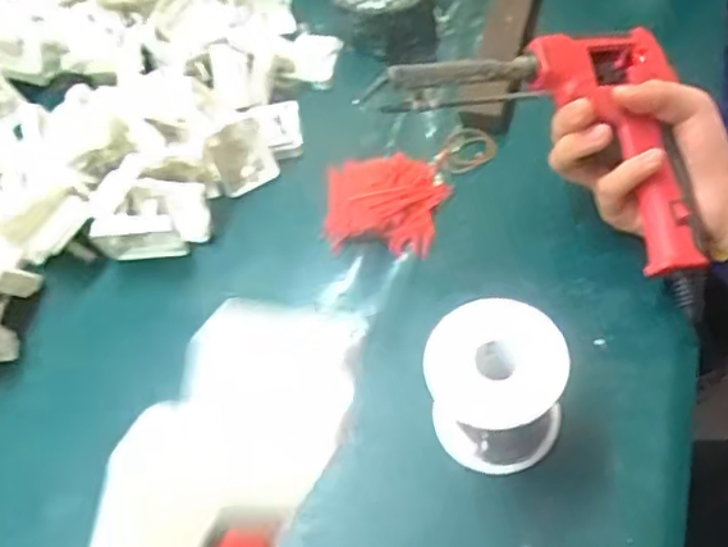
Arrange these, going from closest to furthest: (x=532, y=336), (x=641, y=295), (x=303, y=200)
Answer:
(x=532, y=336) → (x=641, y=295) → (x=303, y=200)

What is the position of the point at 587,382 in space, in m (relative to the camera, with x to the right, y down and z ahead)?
(0.125, 0.061, 0.393)

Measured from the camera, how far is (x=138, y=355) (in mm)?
447

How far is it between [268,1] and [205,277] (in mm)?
239

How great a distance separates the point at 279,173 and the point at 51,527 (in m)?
0.250

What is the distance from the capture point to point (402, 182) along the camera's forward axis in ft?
1.562

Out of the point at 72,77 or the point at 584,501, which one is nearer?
the point at 584,501

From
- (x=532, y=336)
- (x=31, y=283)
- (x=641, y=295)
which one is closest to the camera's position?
(x=532, y=336)

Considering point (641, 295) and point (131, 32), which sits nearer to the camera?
point (641, 295)

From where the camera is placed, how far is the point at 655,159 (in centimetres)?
38.4

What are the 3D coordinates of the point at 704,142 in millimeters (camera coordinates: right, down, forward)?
(201, -77, 405)

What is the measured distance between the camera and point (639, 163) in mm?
388

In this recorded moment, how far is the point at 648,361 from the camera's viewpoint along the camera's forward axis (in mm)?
395

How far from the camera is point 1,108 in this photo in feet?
1.826

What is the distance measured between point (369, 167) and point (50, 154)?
0.674 feet

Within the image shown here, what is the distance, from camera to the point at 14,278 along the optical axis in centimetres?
45.0

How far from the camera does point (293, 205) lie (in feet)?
1.672

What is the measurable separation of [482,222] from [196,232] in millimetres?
186

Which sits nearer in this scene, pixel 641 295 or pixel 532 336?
pixel 532 336

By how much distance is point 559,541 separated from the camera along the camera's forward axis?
350 millimetres

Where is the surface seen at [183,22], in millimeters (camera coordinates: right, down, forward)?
(-130, -183, 535)

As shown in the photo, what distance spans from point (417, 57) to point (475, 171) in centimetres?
14.9

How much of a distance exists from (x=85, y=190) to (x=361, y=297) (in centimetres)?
18.9
